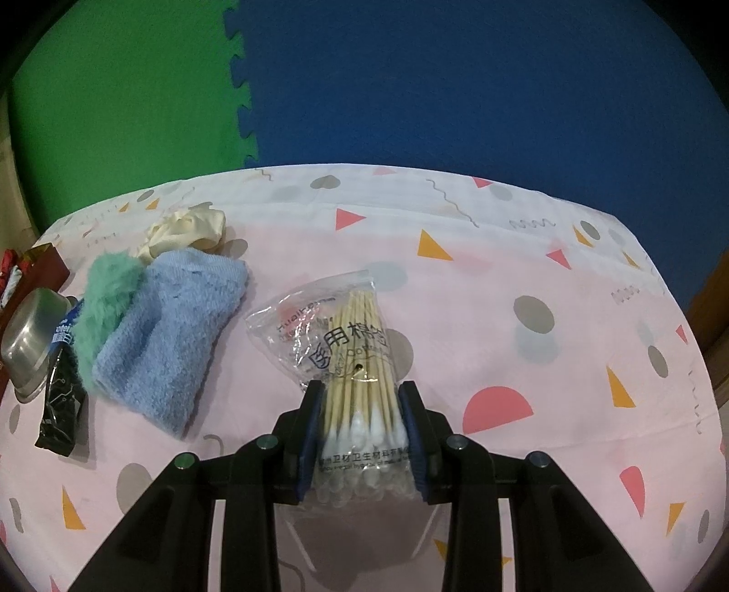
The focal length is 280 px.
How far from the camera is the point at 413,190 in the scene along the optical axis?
0.841 feet

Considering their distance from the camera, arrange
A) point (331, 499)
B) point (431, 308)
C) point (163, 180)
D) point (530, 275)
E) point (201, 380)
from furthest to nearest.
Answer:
point (163, 180) → point (530, 275) → point (431, 308) → point (201, 380) → point (331, 499)

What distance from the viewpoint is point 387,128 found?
268mm

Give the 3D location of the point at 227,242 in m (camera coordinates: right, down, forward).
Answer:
(-0.109, -0.058, 0.207)

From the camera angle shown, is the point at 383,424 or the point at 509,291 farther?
the point at 509,291

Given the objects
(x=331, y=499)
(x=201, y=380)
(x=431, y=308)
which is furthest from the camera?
(x=431, y=308)

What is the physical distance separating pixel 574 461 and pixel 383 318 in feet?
0.439

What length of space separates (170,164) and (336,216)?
317 millimetres

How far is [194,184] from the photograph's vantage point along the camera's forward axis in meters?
0.298

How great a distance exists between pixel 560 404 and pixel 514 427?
3.4 centimetres

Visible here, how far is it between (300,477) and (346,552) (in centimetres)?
5.4

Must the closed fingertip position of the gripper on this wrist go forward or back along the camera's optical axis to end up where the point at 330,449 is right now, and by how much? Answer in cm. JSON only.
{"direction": "back", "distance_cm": 4.1}

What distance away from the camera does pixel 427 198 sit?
9.75 inches

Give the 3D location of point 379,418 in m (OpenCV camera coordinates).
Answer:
(0.007, 0.037, 0.094)

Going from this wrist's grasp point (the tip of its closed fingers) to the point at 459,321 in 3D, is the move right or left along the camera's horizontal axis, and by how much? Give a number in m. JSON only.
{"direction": "right", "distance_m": 0.056}

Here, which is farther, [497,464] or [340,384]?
[340,384]

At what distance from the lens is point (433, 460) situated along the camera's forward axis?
0.222ft

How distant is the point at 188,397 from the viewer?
108 millimetres

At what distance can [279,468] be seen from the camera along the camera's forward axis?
0.226 feet

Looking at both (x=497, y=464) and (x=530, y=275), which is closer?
(x=497, y=464)

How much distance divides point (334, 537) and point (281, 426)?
2.13 inches

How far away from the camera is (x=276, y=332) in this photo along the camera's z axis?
14.6cm

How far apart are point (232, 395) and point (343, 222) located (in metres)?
0.157

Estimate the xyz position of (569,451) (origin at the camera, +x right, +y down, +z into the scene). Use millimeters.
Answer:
(107, 70, 99)

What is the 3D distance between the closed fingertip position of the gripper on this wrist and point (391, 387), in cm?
2.6

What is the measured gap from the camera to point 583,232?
235 mm

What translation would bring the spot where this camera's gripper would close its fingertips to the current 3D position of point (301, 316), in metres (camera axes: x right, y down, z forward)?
(-0.032, -0.035, 0.018)
